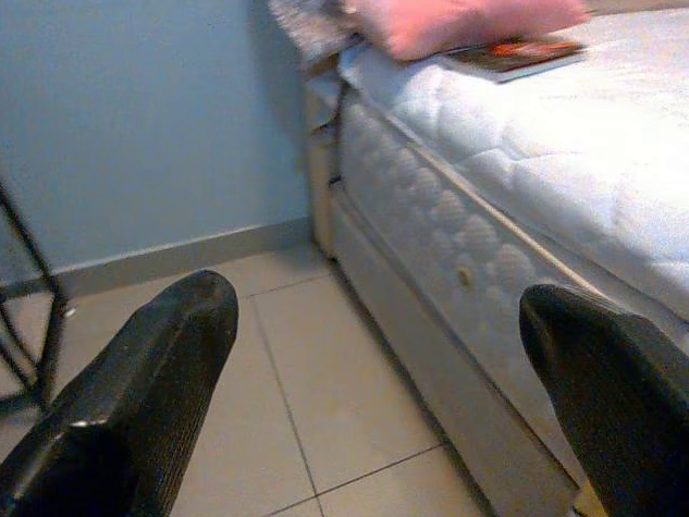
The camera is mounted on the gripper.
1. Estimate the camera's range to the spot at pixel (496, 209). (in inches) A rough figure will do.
approx. 21 in
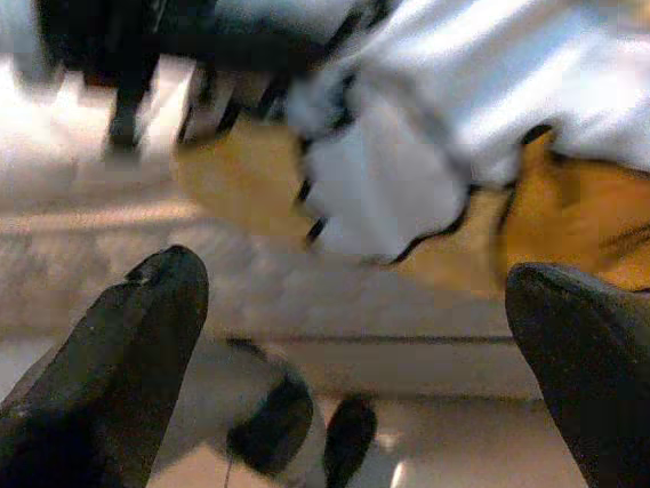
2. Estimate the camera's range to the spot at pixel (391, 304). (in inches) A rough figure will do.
approx. 16 in
